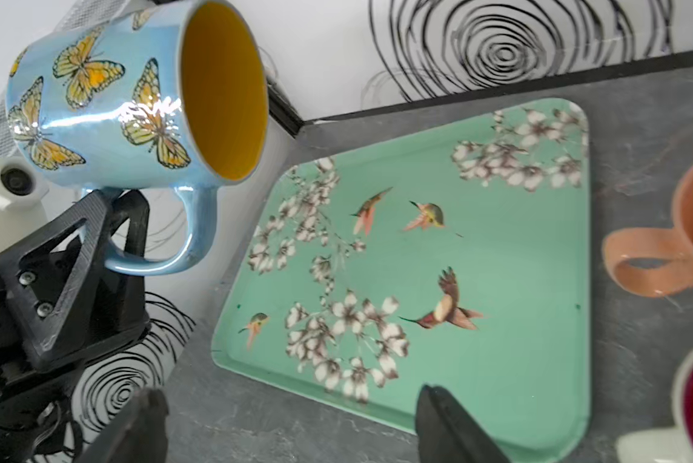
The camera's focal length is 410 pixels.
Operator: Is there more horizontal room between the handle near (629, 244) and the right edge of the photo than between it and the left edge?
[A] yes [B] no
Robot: B
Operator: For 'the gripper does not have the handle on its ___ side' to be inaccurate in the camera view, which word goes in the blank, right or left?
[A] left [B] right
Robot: B
